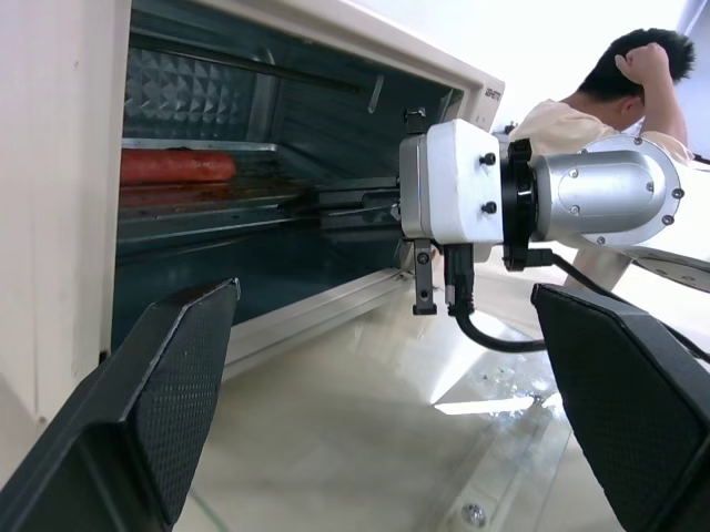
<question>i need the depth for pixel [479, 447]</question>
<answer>24.3 centimeters</answer>
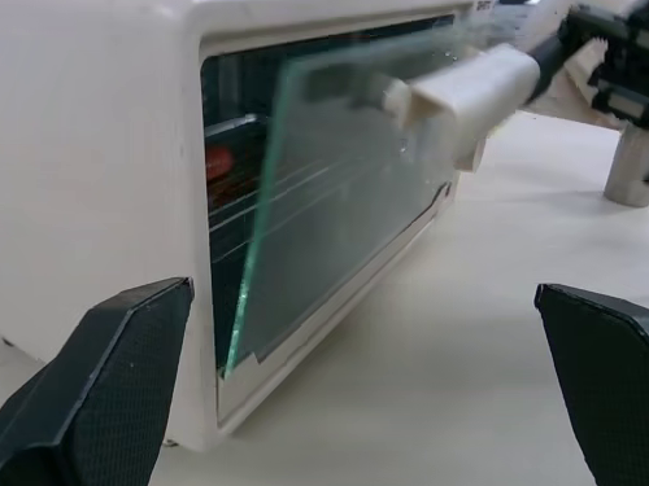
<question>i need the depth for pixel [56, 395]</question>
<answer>6.1 centimeters</answer>
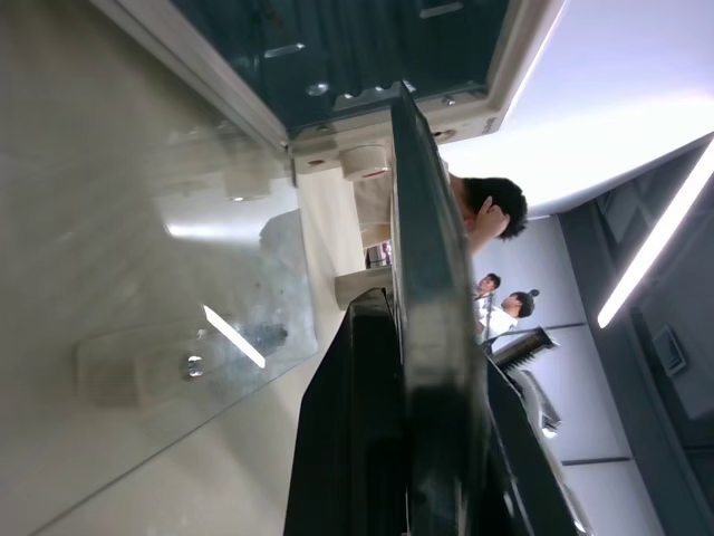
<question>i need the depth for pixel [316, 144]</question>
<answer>32.5 centimeters</answer>
